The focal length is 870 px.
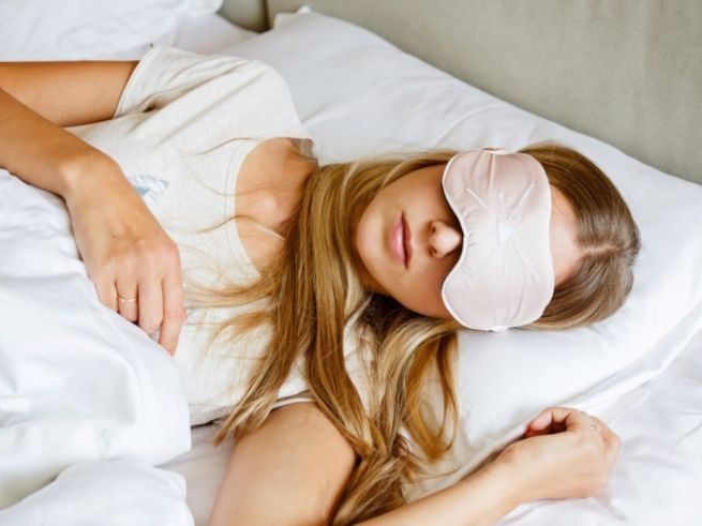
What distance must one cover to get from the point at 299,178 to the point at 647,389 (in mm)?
577

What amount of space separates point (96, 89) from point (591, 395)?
2.70 ft

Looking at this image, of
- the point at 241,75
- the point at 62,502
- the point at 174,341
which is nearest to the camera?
the point at 62,502

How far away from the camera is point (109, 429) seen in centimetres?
88

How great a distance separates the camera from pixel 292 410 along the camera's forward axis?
3.76 ft

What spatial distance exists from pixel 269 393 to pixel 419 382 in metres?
0.20

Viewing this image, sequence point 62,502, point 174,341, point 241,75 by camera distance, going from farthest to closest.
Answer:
point 241,75
point 174,341
point 62,502

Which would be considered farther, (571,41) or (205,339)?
(571,41)

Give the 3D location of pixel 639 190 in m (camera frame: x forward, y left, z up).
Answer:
(1.30, -0.43, 0.11)

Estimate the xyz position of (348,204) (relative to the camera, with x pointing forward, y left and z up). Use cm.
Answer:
(123, 0, 8)

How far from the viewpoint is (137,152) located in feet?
3.91

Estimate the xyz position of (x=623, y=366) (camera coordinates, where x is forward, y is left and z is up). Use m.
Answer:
(1.16, -0.36, -0.14)

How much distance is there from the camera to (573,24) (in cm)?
137

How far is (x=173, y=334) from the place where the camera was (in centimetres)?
105

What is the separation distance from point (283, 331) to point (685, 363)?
0.55m

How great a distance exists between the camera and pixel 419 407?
115 centimetres

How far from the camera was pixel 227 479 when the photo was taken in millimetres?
1056

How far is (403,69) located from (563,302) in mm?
607

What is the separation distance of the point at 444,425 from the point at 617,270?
0.31 metres

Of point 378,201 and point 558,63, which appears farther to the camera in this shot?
point 558,63

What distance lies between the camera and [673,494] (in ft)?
3.28

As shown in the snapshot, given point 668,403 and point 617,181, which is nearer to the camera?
point 668,403

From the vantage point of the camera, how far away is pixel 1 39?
5.30ft
